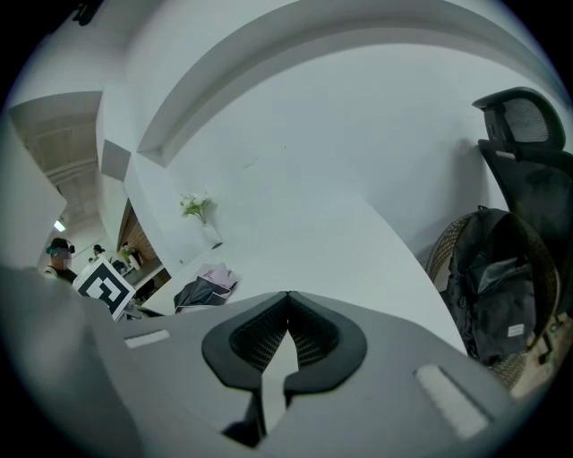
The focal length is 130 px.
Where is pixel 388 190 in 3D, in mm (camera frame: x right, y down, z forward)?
(365, -129, 421)

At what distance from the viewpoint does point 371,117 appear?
1.113 ft

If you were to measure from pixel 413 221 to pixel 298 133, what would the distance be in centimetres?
56.3

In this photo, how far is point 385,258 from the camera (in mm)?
198

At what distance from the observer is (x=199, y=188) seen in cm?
64.4

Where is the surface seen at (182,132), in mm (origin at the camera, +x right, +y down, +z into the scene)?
(-574, -502, 532)

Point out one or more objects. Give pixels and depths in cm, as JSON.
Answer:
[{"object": "umbrella", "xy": [204, 287], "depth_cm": 21.2}]

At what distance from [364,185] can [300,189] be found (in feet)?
0.790

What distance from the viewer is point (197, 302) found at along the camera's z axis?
0.634 ft

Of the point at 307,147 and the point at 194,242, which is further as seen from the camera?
the point at 194,242

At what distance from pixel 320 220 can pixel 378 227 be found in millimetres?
205

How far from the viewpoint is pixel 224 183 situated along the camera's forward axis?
59.1 cm

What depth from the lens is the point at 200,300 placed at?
0.198 metres

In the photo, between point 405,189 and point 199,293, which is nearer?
point 199,293

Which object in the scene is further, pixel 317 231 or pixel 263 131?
pixel 263 131

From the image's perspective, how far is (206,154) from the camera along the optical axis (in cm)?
55.1

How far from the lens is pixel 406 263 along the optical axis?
0.168 m

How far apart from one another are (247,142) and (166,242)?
0.738 metres
